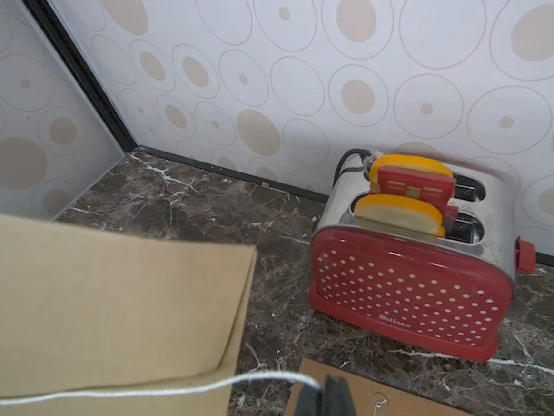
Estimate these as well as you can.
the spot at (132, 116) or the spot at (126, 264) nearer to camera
The spot at (126, 264).
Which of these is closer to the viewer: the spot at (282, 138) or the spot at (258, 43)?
The spot at (258, 43).
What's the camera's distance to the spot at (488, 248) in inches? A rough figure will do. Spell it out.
Twelve inches.
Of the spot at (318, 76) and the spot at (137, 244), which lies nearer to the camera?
The spot at (137, 244).
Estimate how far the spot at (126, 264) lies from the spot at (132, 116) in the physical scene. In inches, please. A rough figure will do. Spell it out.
Thirty-four inches.
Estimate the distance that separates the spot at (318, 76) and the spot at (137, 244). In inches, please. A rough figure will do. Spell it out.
Nineteen inches.
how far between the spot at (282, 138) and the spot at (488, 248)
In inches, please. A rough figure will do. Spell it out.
Eighteen inches.
